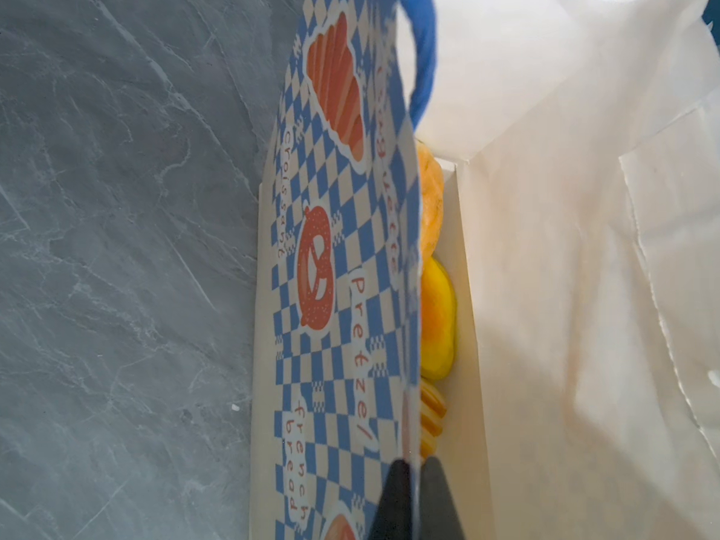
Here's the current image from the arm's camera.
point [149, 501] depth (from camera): 11.3 in.
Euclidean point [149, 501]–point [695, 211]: 13.7 in.
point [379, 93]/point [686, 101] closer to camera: Point [379, 93].
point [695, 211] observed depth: 6.3 in.
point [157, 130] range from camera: 13.4 in.
